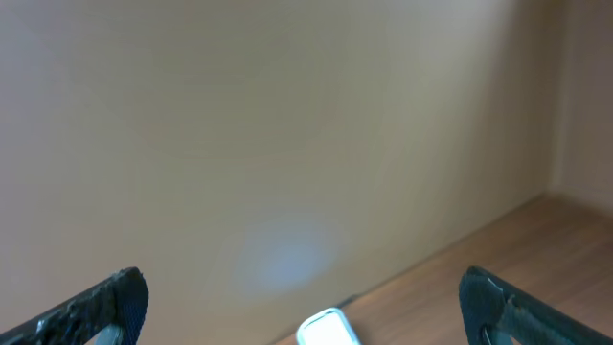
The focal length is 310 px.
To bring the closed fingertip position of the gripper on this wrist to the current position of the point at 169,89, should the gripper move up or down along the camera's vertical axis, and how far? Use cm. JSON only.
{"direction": "up", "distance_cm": 16.0}

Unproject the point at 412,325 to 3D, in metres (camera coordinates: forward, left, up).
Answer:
(0.674, -0.229, -0.332)

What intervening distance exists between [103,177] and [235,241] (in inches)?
9.68

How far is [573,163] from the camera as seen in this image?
0.828m

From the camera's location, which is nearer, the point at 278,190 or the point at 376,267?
the point at 278,190

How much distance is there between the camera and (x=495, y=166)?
79.8 cm

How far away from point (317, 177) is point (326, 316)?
0.295 meters

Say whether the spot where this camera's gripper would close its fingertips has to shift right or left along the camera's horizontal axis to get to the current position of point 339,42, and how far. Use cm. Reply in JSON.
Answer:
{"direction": "right", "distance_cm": 5.7}

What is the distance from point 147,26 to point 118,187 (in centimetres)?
24.7

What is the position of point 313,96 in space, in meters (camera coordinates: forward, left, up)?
(0.553, -0.011, 0.137)

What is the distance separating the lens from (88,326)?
0.070 meters

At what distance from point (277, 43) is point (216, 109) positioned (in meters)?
0.144

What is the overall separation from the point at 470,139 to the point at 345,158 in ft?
1.097

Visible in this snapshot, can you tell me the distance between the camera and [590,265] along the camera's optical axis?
67.8cm

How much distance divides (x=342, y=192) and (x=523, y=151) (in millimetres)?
538

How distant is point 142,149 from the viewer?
48.2cm

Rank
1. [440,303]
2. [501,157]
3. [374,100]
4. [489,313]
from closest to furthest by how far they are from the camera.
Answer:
[489,313] → [374,100] → [440,303] → [501,157]

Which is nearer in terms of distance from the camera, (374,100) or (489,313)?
(489,313)

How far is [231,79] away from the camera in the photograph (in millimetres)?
494

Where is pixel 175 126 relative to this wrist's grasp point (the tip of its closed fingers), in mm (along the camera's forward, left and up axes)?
(394, 206, 107)

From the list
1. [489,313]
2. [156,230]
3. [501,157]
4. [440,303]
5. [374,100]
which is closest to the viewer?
[489,313]

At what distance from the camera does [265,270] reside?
64.5cm

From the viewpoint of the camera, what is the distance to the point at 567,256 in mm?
714

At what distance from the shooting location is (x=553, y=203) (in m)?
0.872

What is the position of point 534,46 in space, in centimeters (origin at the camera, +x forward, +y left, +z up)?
(70.6, -52.3, 29.1)

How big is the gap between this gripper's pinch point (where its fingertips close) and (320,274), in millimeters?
641

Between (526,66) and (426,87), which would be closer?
(426,87)
